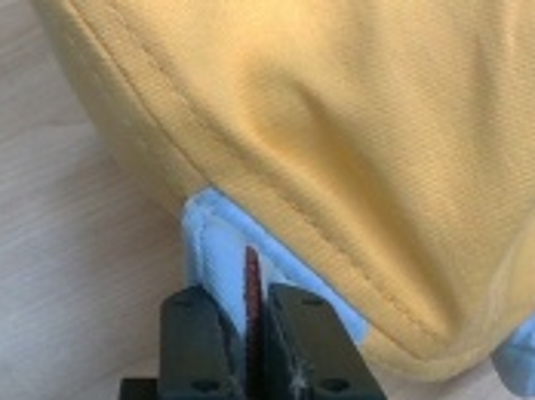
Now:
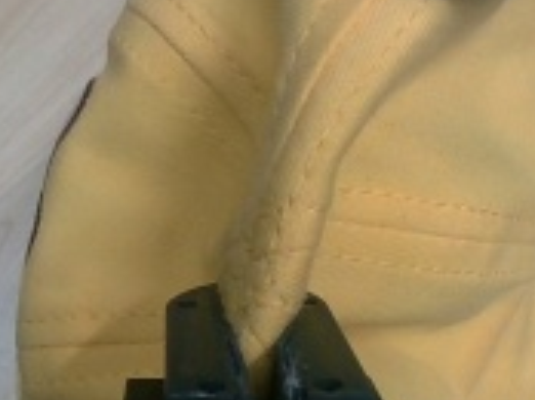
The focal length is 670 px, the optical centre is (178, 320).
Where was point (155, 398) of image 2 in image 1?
on the gripper
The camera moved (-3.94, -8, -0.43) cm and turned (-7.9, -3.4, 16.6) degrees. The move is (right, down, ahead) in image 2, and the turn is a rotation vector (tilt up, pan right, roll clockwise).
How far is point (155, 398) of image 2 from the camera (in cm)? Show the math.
Match in image 1: it moves with the camera, so can't triangulate
Estimated depth ≈ 9.1 cm
